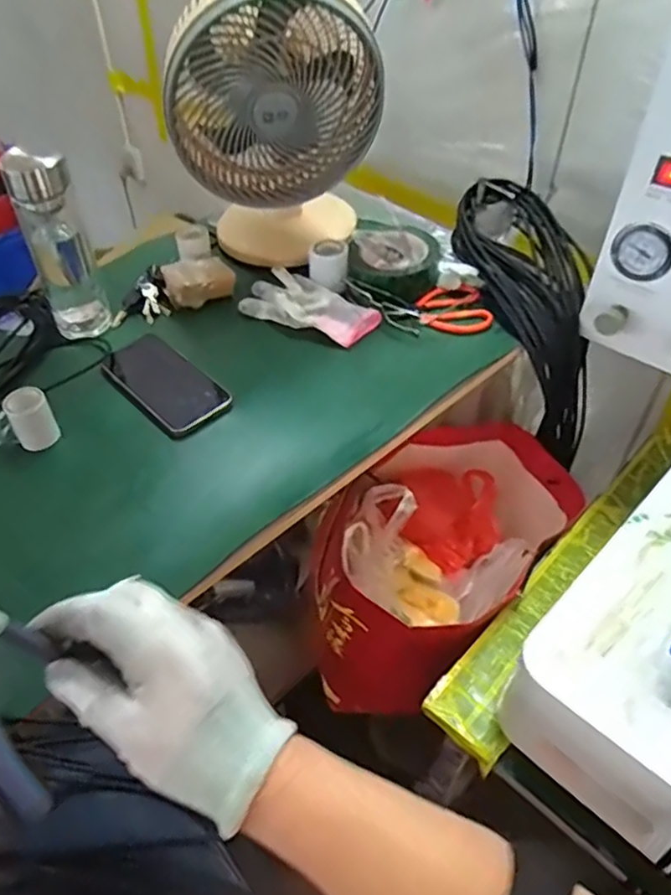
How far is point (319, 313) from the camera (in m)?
0.733
